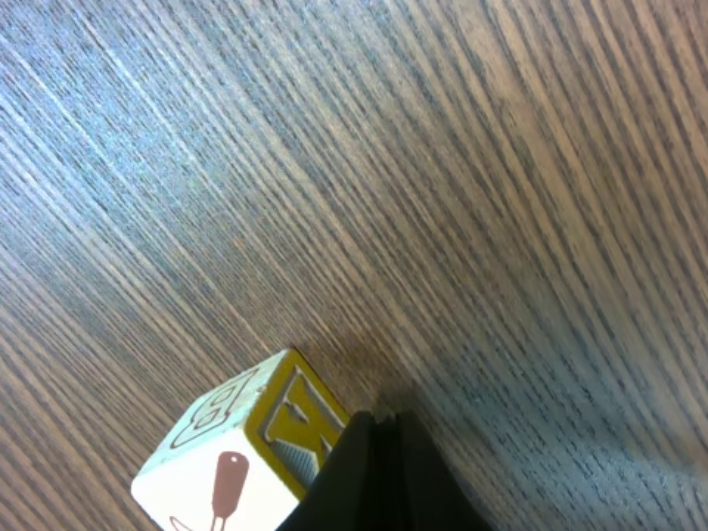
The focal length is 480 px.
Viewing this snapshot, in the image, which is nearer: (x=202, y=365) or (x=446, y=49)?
(x=446, y=49)

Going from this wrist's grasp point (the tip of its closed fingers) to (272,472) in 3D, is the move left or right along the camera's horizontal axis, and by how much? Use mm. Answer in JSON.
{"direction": "left", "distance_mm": 20}

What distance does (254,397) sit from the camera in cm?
9.4

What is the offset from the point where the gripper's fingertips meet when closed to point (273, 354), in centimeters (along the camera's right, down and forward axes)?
(-2.5, -1.3, 1.8)

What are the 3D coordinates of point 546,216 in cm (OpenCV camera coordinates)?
(3.7, -1.0, 9.0)

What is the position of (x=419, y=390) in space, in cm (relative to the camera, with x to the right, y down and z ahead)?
(1.5, 2.9, 10.9)

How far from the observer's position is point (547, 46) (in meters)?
0.08

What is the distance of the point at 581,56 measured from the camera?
0.261ft

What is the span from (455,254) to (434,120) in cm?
2.7

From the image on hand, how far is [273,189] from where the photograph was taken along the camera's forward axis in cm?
9.9

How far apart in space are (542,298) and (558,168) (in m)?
0.03

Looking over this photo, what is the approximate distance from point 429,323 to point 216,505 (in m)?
0.05

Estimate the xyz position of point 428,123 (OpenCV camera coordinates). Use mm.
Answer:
(14, -27, 89)

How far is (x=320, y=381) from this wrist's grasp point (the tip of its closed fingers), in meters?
0.02

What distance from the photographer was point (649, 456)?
0.10 meters

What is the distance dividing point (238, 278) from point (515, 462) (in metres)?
0.08

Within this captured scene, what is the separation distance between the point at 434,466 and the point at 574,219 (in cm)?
5.3

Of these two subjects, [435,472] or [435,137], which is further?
[435,137]

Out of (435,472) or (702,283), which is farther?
(702,283)

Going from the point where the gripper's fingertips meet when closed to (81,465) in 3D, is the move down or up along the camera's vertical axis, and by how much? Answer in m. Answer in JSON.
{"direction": "down", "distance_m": 0.022}

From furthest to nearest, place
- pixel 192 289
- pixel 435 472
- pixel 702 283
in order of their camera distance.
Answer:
pixel 192 289, pixel 702 283, pixel 435 472

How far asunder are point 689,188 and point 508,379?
52 millimetres

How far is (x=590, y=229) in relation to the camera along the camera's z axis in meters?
0.09

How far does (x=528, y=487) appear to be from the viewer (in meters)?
0.11

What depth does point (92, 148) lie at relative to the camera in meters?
0.10

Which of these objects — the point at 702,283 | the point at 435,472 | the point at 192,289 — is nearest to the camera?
the point at 435,472

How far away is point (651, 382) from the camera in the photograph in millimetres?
97
